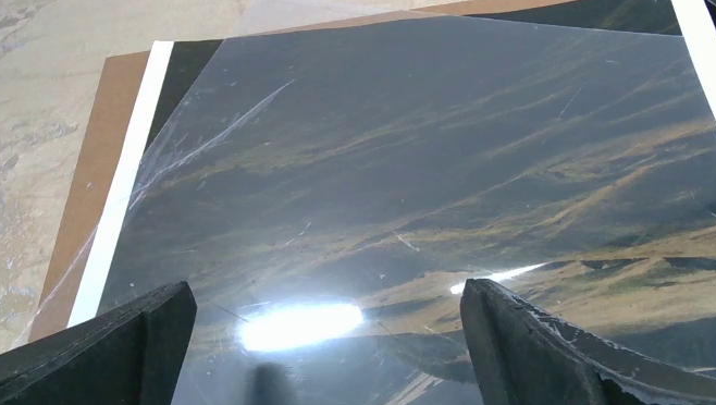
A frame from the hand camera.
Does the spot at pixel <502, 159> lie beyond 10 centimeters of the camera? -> yep
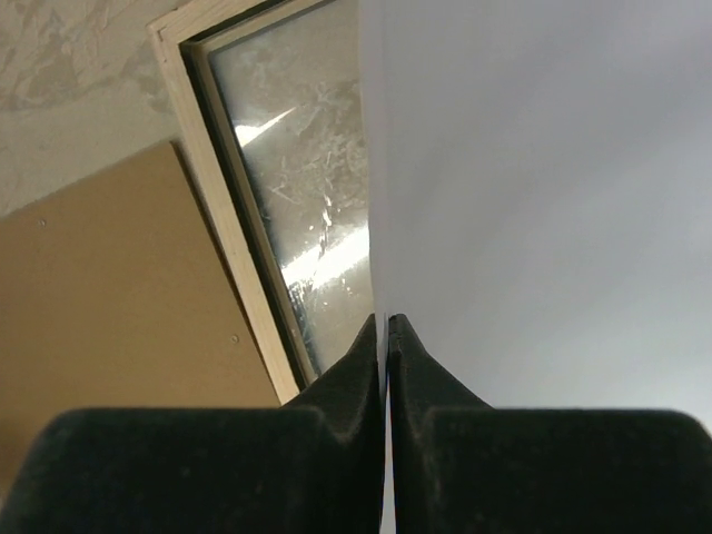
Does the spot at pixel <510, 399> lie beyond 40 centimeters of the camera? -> nope
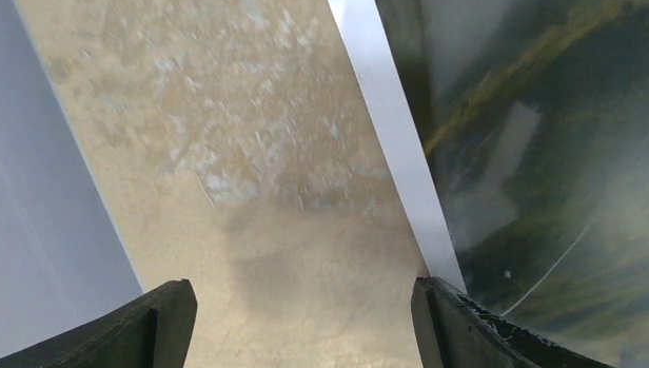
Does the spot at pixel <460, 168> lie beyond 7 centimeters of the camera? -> yep
